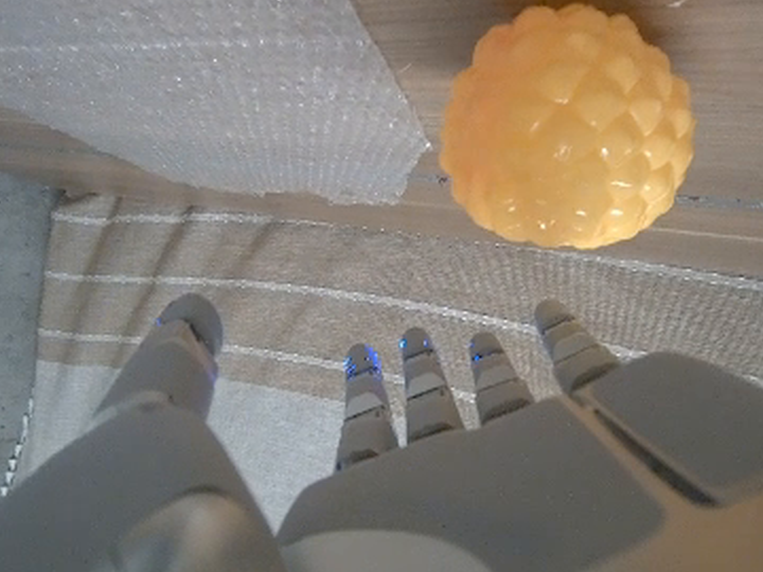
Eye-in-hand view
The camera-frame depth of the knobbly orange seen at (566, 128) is 15.9 cm.
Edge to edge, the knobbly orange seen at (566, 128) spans 9.8 cm.
